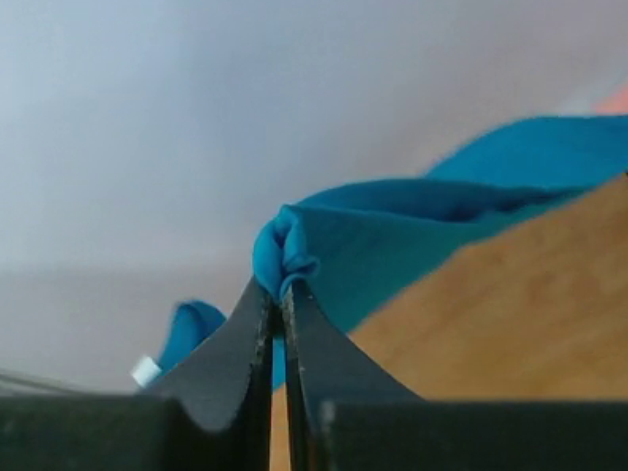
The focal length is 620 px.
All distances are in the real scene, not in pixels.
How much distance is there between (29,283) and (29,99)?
0.340 metres

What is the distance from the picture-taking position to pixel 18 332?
0.962m

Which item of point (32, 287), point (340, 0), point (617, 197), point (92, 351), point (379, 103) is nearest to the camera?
point (340, 0)

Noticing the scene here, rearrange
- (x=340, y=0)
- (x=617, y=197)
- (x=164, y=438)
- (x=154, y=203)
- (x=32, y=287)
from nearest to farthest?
(x=164, y=438) < (x=340, y=0) < (x=617, y=197) < (x=154, y=203) < (x=32, y=287)

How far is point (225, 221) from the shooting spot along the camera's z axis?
0.840 m

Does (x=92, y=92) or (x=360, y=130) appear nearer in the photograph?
(x=92, y=92)

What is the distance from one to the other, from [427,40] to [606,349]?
0.368 metres

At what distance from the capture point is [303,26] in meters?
0.628

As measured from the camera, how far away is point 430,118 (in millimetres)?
756

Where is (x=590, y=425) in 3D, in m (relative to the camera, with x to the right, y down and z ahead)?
(0.015, 0.010, 0.034)

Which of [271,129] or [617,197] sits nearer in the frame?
[617,197]

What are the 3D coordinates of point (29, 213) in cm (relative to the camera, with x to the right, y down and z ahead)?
(-36.4, -2.8, 76.5)

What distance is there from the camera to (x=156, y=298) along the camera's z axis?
95.3cm

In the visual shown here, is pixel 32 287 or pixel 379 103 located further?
pixel 32 287

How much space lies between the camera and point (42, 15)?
0.565 meters

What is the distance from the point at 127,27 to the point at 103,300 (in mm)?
480

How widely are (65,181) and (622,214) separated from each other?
2.078 feet

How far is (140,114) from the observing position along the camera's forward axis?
0.678 m

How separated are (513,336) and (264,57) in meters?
0.416

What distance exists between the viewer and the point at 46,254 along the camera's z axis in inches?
32.72

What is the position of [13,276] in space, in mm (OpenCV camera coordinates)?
(-427, 59, 855)

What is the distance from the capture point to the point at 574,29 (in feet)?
2.263

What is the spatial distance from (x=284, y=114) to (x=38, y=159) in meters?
0.293
